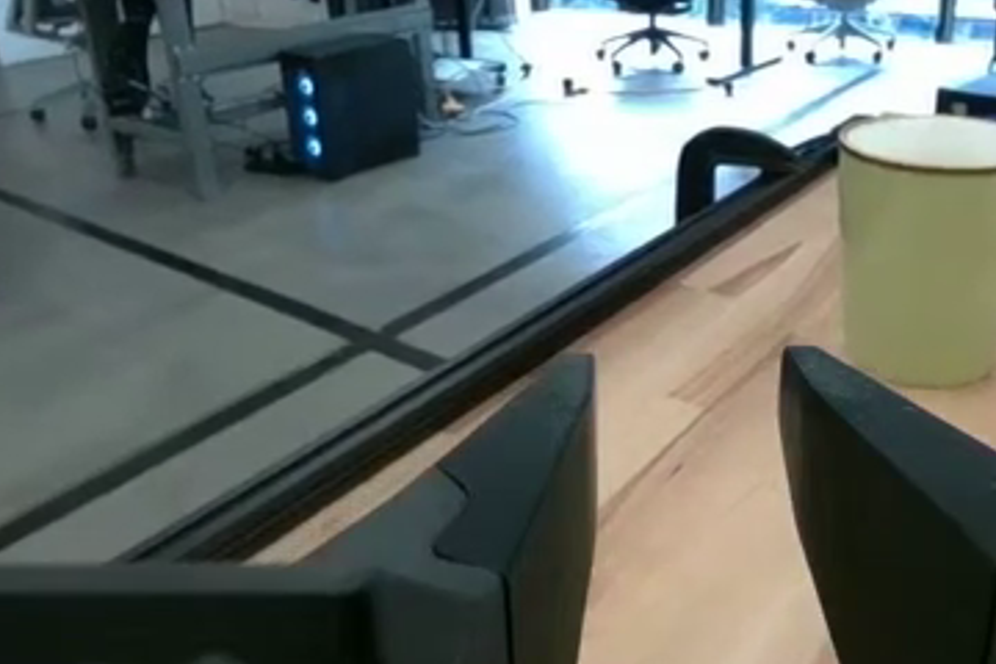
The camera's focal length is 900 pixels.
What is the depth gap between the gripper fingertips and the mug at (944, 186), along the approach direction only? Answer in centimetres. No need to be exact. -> 28 cm
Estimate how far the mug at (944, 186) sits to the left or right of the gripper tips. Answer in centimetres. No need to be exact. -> right 14 cm
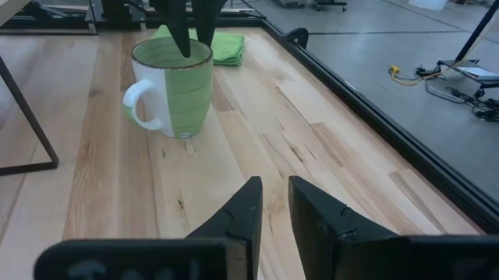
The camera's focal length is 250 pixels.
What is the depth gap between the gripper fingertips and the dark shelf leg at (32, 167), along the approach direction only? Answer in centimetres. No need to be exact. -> 14 cm
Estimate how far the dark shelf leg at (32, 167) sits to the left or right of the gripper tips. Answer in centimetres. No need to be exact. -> left 24 cm
